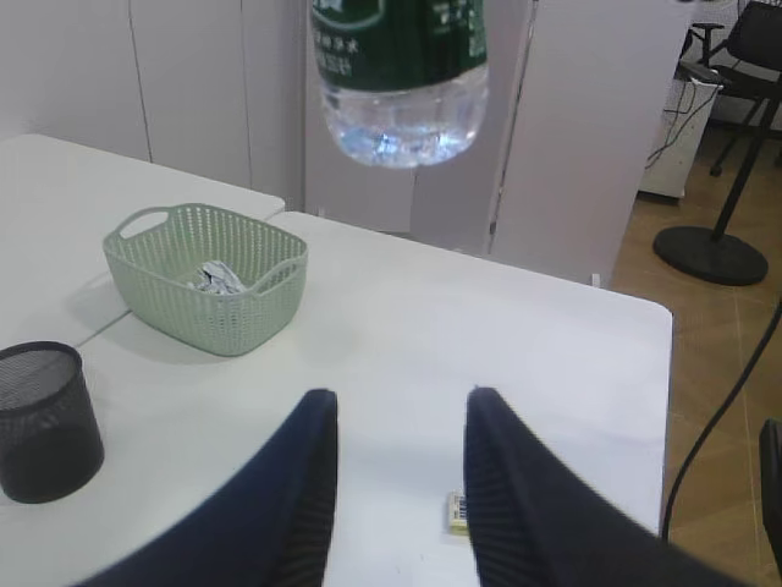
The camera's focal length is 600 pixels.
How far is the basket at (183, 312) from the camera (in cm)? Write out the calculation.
Actual size ≈ 22.2 cm
Edges: (105, 239), (296, 309)
Size in the image = √((296 − 105)² + (309 − 239)²) = 203 px
Depth = focal length × actual size / size in the image = 600 × 22.2 / 203 = 65.6 cm
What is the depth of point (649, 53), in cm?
154.8
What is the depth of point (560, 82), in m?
1.617
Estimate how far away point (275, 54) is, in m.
1.780
